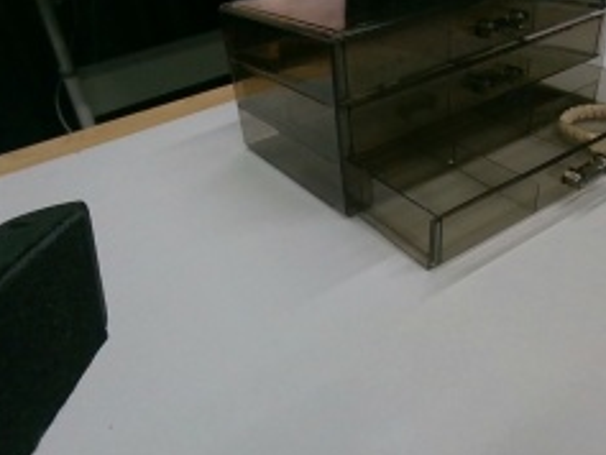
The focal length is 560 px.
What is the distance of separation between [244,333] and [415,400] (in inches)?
3.48

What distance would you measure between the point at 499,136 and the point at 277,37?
0.541 feet

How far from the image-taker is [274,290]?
0.289 metres

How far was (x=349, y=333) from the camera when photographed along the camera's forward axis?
0.255m

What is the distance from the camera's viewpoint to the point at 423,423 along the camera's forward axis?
8.19 inches

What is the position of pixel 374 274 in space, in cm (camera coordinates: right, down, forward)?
(3.8, 2.5, 28.8)

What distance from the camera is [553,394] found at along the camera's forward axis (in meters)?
0.210

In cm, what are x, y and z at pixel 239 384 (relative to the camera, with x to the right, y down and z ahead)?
(-2.7, 6.8, 23.8)

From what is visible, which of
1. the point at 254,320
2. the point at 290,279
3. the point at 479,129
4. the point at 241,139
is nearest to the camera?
the point at 254,320

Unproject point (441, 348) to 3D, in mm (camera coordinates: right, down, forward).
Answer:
(61, 53, 239)

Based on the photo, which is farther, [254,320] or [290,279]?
[290,279]

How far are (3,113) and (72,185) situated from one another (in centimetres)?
152.5

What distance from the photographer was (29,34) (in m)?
1.658

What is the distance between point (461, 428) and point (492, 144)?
8.83 inches

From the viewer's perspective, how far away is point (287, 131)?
0.357 meters

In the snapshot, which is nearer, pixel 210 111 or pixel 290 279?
pixel 290 279

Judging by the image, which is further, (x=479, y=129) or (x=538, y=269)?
(x=479, y=129)

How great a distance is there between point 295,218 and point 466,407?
16.9 cm

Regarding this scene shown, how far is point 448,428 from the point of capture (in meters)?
0.205

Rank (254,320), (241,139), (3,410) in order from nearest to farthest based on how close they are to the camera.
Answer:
(3,410) → (254,320) → (241,139)

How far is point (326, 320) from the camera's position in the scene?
0.264 metres

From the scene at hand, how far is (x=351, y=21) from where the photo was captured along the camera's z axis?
0.963ft

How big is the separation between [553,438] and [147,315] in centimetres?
19.6
